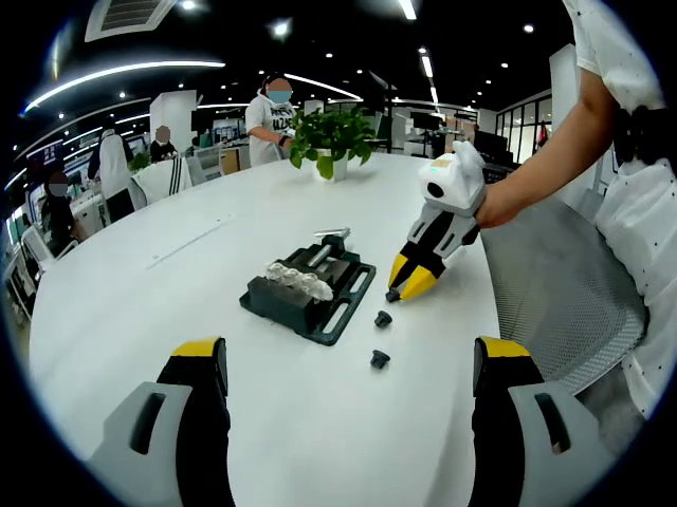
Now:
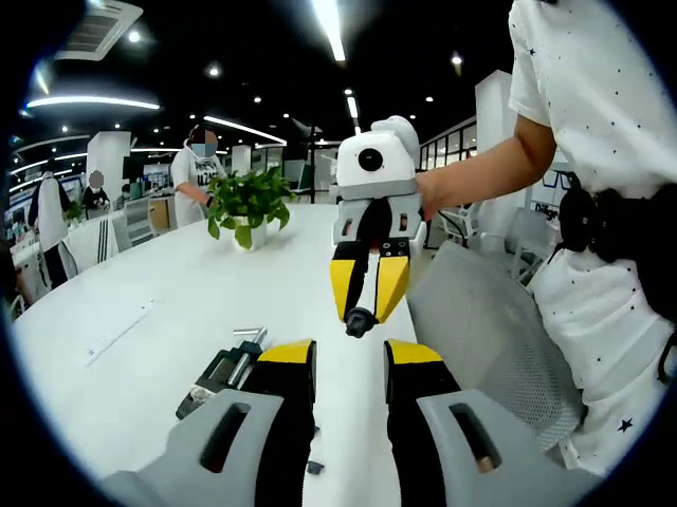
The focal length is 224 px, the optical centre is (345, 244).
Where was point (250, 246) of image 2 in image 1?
[331, 177]
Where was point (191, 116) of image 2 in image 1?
[261, 72]
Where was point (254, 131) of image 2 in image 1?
[327, 86]
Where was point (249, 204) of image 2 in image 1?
[332, 137]
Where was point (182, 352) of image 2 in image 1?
[257, 251]
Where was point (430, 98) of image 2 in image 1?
[505, 64]
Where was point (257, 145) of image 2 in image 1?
[330, 100]
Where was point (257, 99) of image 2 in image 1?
[329, 55]
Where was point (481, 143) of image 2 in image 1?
[556, 118]
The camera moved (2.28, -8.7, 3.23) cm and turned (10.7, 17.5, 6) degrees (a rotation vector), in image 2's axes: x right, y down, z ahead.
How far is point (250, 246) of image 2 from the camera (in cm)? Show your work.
Match in image 1: (331, 177)
Lens distortion: too large to triangulate
Depth ≈ 73.4 cm
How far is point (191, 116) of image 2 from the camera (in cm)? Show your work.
Match in image 1: (261, 72)
Lens distortion: too large to triangulate
Depth ≈ 378.6 cm
